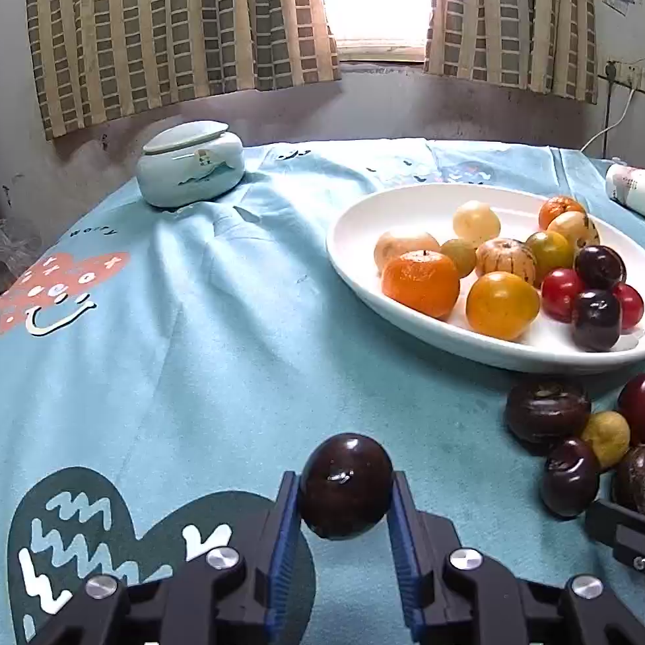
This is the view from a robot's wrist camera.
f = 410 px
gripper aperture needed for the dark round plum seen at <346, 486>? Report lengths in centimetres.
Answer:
2.5 centimetres wide.
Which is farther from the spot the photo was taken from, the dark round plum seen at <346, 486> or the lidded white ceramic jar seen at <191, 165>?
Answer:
The lidded white ceramic jar is the more distant one.
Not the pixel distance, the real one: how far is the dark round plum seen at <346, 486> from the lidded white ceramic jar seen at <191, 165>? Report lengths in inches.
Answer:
Estimated: 16.6 inches.
